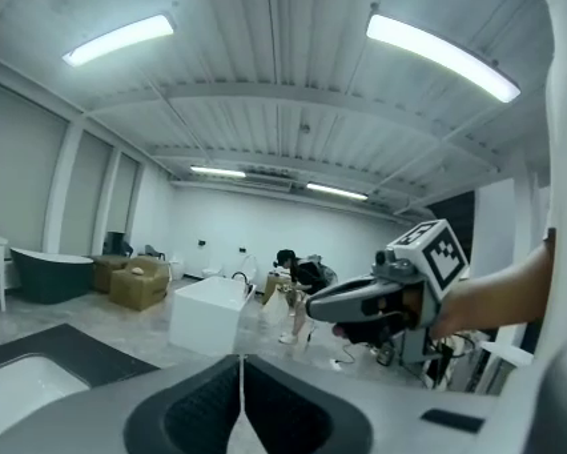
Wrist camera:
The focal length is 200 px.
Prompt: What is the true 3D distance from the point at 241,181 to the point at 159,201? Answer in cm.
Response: 208.1

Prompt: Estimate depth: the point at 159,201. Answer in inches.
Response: 168.6

